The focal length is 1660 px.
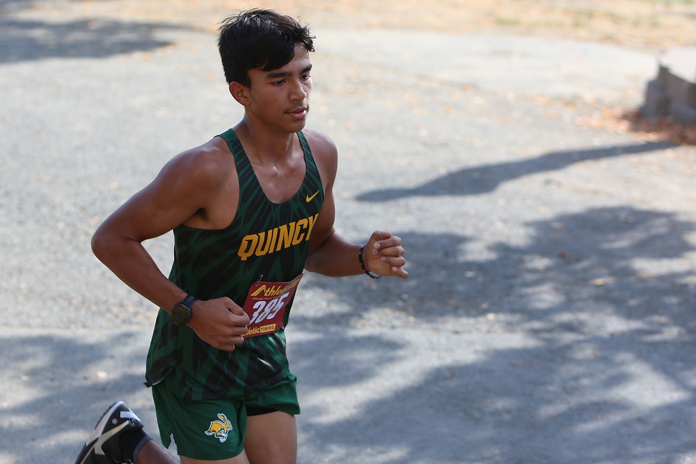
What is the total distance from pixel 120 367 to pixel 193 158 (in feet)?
13.5

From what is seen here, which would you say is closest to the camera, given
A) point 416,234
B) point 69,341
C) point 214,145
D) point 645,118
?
point 214,145

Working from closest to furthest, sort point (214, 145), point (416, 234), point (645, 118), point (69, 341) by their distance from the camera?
point (214, 145)
point (69, 341)
point (416, 234)
point (645, 118)

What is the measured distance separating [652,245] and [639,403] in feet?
14.2

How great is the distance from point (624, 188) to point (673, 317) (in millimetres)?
5079

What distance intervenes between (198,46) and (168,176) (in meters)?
20.1

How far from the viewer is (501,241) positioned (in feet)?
42.1

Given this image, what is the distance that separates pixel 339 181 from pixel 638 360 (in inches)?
232

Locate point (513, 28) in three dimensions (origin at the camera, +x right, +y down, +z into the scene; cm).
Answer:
(312, -384, 3133)

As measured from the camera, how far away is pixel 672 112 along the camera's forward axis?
20531 mm

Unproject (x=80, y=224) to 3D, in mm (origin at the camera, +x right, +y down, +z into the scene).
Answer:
(-2069, -57, 12789)

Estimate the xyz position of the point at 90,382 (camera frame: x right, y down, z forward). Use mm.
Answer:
(-1366, 798, 8797)

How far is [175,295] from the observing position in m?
5.18

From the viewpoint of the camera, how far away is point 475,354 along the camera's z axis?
967cm

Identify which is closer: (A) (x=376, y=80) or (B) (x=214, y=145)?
(B) (x=214, y=145)

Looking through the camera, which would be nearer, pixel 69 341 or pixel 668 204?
pixel 69 341

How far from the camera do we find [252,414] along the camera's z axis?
5828 mm

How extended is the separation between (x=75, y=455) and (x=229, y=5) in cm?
2402

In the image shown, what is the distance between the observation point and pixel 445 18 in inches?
1287

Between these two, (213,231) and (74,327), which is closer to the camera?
(213,231)

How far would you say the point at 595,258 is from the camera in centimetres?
1234

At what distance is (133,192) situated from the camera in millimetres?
14008

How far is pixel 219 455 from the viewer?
5492 millimetres
